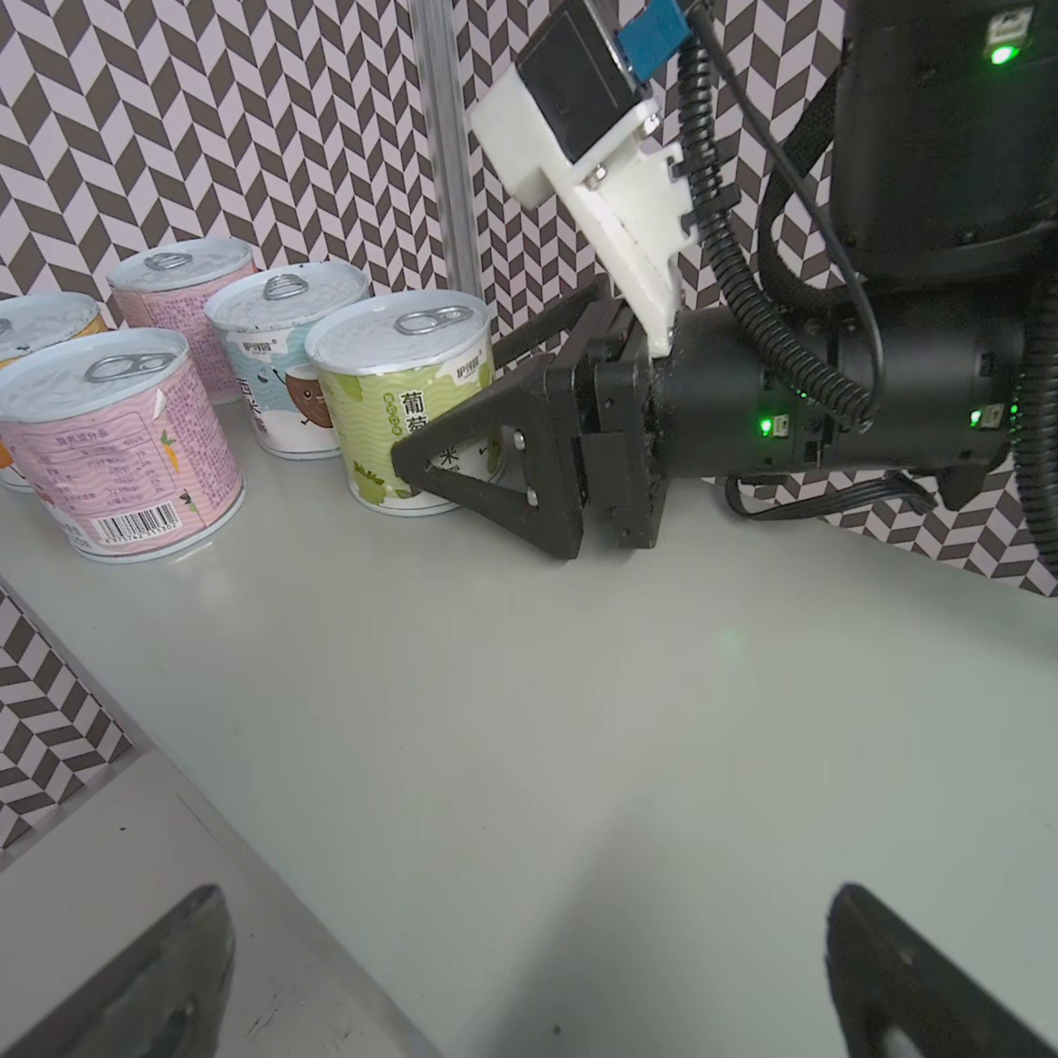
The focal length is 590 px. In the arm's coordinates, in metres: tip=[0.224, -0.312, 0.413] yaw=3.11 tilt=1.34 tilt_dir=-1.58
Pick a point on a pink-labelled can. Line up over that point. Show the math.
Pink-labelled can: at (99, 414)
Spot straight below the gripper: (538, 1028)
Offset right in the picture ~ -0.146 m
Offset up in the picture ~ 0.159 m
Picture right, in the arm's axes = (cos(yaw), sin(yaw)) = (cos(3.11), sin(3.11)) = (-1.000, 0.032)
Picture up, in the arm's axes = (-sin(yaw), cos(yaw)) = (-0.032, -1.000)
Move = offset right * picture right + offset up * picture up = -0.146 * (-1.000, 0.032) + 0.159 * (-0.032, -1.000) = (0.141, -0.164) m
Goal = tip + move = (0.224, -0.312) + (0.141, -0.164) = (0.365, -0.476) m
Distance to move = sqrt(0.141**2 + (-0.164)**2) = 0.216 m
Lined up to begin with (within 0.02 m)? 0.216 >= 0.02, so no
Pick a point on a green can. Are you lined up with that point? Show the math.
Green can: at (402, 354)
Spot straight below the gripper: (538, 1028)
Offset right in the picture ~ -0.039 m
Offset up in the picture ~ 0.188 m
Picture right, in the arm's axes = (cos(yaw), sin(yaw)) = (cos(3.11), sin(3.11)) = (-1.000, 0.032)
Picture up, in the arm's axes = (-sin(yaw), cos(yaw)) = (-0.032, -1.000)
Move = offset right * picture right + offset up * picture up = -0.039 * (-1.000, 0.032) + 0.188 * (-0.032, -1.000) = (0.033, -0.189) m
Goal = tip + move = (0.224, -0.312) + (0.033, -0.189) = (0.257, -0.501) m
Distance to move = sqrt(0.033**2 + (-0.189)**2) = 0.192 m
Lined up (within 0.02 m)? 0.192 >= 0.02, so no
